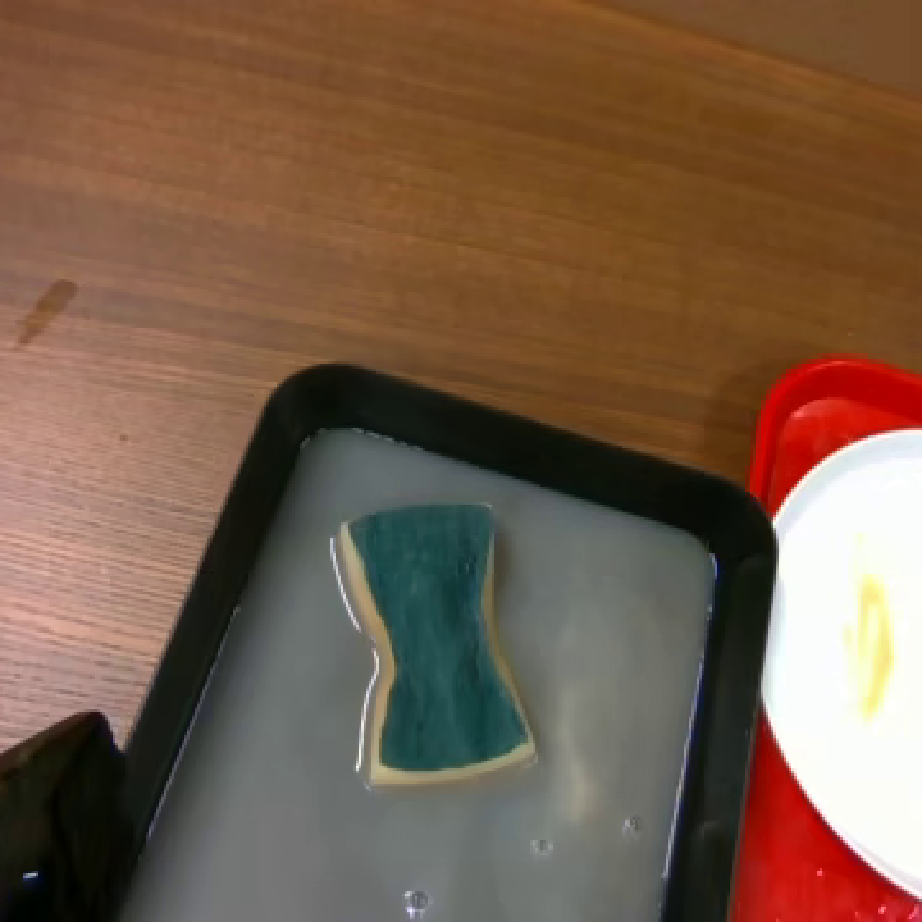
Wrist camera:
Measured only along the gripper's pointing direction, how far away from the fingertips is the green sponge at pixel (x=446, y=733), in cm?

12.9

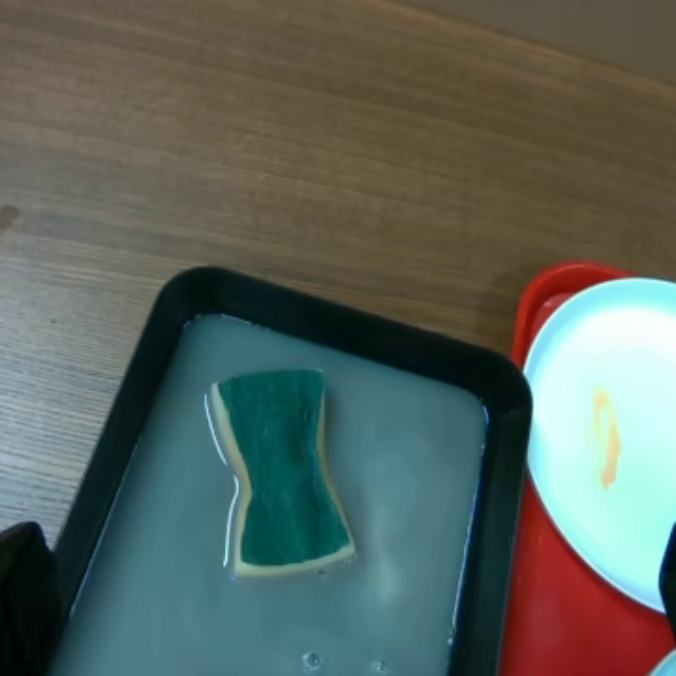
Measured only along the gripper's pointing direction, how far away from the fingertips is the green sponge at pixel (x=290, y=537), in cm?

12.9

